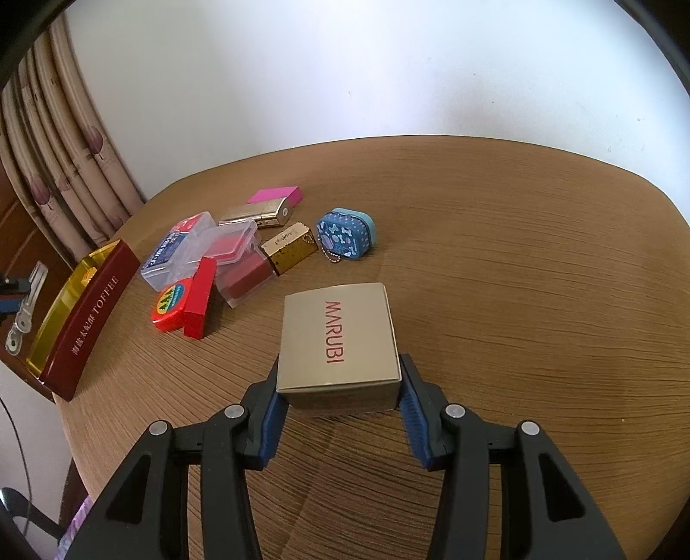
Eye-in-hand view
How distant is the spot at <455, 419> from the glittery gold block @ <289, 248> in mm? -> 171mm
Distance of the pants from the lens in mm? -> I don't see any pants in this image.
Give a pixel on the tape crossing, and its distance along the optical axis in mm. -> I don't see any tape crossing in this image.
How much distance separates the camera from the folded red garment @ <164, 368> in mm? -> There isn't a folded red garment in this view.
Point to the blue keychain case, then give the depth in mm. -> <345, 233>, 184mm
